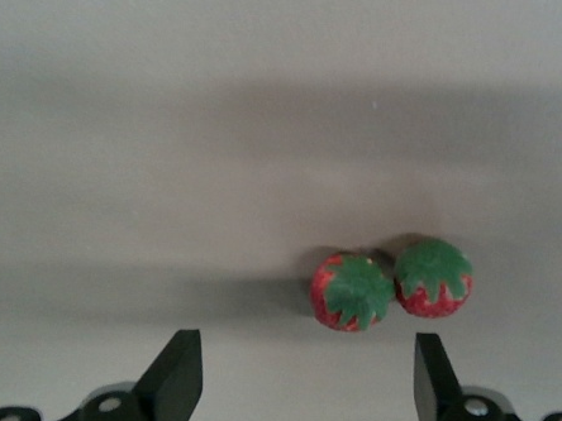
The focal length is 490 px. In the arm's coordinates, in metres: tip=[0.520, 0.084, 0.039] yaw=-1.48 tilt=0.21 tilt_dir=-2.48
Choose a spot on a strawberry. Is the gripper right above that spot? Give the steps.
Strawberry: pixel (349, 291)
Spot straight below the gripper: (305, 292)
Offset right in the image ≈ 0.016 m
Offset up in the image ≈ 0.010 m
Image right, in the arm's axes = (cos(yaw), sin(yaw)) = (cos(-1.48), sin(-1.48)) = (0.091, -0.996)
Image up, in the arm's axes = (-sin(yaw), cos(yaw)) = (0.996, 0.091)
Move = offset right × image right + offset up × image up = 0.016 × (0.091, -0.996) + 0.010 × (0.996, 0.091) = (0.011, -0.015) m
Goal = tip + move = (0.520, 0.084) + (0.011, -0.015) = (0.531, 0.069) m
Length of the move = √(0.011² + (-0.015)²) = 0.019 m
Lined up (within 0.02 m)? 0.019 < 0.02, so yes
